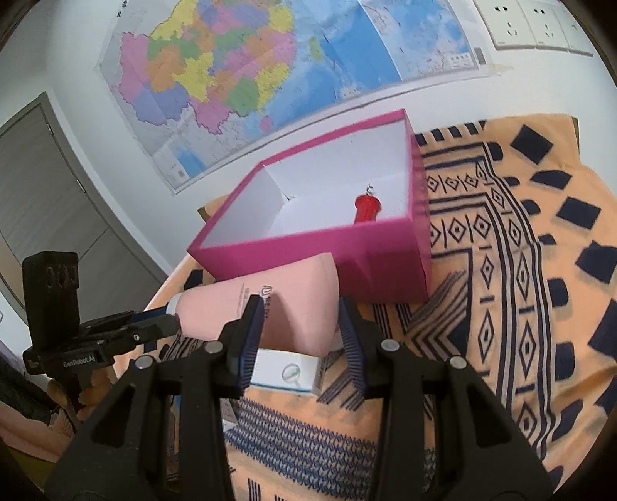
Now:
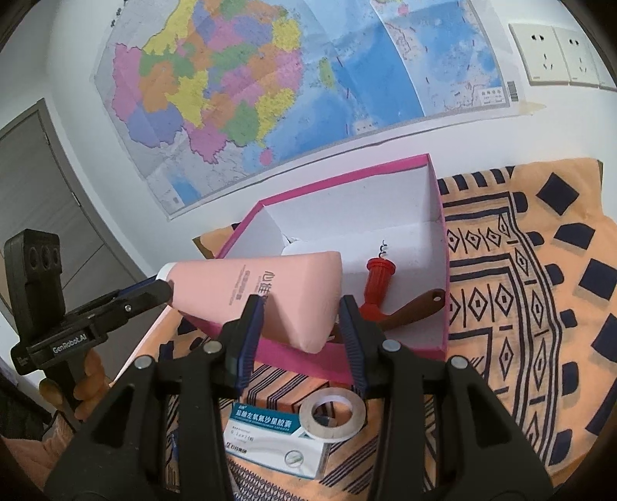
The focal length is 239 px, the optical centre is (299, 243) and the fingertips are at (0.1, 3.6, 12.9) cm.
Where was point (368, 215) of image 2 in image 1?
[356, 167]
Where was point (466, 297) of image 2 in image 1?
[445, 225]
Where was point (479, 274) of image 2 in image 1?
[457, 208]
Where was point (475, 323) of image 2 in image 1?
[455, 245]
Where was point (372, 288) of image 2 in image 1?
[360, 219]
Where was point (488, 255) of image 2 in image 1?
[466, 194]
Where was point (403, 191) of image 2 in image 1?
[384, 142]
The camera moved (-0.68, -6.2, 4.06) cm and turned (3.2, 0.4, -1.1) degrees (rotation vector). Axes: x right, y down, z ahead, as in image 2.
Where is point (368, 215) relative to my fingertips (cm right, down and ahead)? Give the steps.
Same point in image 1: (356, 167)
Lens distortion: too large to triangulate
Depth ~ 34.7 cm
Right of the camera ~ 10.4 cm
Down from the camera ~ -4.1 cm
Offset = (right, down, depth) - fingertips = (10.4, -4.1, 34.7) - (0.1, 3.6, 12.9) = (10.3, -7.7, 21.8) cm
Between the fingers? no
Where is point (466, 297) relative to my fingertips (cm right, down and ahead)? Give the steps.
Same point in image 1: (445, 225)
Lens distortion: too large to triangulate
Depth ~ 20.6 cm
Right of the camera ~ 17.9 cm
Down from the camera ~ 5.9 cm
Offset = (right, down, depth) - fingertips = (17.9, 5.9, 20.6) - (0.1, 3.6, 12.9) = (17.8, 2.3, 7.7) cm
Between the fingers? no
